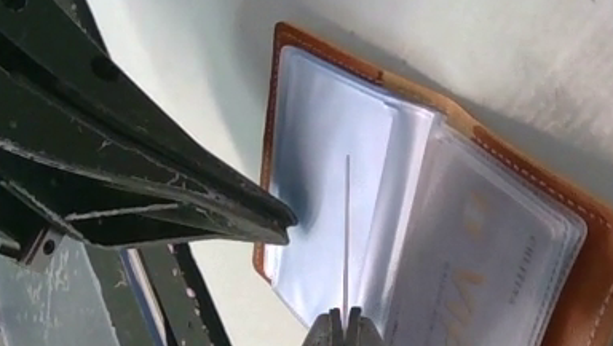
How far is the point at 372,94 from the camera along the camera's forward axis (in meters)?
0.205

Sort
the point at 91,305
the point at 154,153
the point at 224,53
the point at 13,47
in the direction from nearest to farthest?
the point at 13,47 → the point at 154,153 → the point at 224,53 → the point at 91,305

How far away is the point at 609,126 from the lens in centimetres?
15.4

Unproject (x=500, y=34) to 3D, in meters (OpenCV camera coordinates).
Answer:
(0.050, -0.035, 0.178)

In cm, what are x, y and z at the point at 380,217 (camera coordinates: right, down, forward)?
(2.3, 1.4, 20.8)

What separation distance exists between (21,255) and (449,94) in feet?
0.546

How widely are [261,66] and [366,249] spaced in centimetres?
9.6

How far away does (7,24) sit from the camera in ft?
0.686

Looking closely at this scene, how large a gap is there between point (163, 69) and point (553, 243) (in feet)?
0.816

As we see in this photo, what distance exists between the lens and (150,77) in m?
0.367

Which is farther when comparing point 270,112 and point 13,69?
point 270,112

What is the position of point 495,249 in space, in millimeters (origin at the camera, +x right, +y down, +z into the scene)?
(45, 18, 162)

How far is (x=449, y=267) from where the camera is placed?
0.178 meters

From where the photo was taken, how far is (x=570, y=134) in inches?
6.41

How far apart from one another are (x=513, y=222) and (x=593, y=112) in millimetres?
32

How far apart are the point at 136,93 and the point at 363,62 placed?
0.245ft

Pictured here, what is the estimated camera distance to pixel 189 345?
361 mm

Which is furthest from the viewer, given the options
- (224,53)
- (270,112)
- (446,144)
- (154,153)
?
(224,53)

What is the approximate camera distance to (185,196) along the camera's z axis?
232 mm

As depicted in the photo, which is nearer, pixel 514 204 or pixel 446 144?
pixel 514 204

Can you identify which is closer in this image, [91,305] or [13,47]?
[13,47]

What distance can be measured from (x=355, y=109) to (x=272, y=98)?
4.6cm

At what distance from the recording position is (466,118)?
0.181 metres
